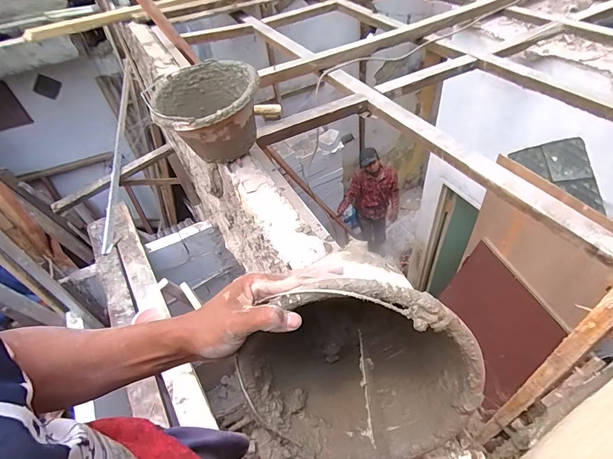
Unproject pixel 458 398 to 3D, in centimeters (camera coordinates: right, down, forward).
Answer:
(16.4, 18.3, 38.0)

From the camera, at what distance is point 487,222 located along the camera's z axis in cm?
214.5

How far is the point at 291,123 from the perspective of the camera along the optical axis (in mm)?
1145

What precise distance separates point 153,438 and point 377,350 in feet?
1.049

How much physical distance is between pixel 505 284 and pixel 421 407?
183.9cm

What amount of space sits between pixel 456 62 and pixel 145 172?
1.668m

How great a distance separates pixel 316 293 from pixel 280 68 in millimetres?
1238

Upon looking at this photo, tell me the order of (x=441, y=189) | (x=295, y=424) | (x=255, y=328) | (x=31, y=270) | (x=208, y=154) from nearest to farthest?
1. (x=255, y=328)
2. (x=295, y=424)
3. (x=208, y=154)
4. (x=31, y=270)
5. (x=441, y=189)

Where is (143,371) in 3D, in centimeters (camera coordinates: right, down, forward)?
(-16.8, 14.7, 37.3)

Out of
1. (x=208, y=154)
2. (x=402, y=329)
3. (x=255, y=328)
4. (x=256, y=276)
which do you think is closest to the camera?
(x=255, y=328)

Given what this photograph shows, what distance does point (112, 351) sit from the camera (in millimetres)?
361

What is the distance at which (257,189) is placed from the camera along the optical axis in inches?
33.23

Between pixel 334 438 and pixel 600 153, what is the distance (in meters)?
1.632

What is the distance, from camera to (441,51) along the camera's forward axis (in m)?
1.581

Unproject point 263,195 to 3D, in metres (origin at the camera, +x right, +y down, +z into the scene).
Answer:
(-0.100, -0.078, 0.832)

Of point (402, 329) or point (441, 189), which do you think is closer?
point (402, 329)

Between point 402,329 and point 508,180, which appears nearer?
point 402,329

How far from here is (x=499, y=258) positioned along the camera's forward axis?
6.793 ft

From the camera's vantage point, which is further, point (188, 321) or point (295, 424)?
point (295, 424)

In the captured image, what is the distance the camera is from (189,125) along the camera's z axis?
30.04 inches

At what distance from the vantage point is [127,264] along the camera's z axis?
76.83 inches

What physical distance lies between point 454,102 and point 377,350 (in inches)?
71.59

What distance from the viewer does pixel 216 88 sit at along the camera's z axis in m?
0.940
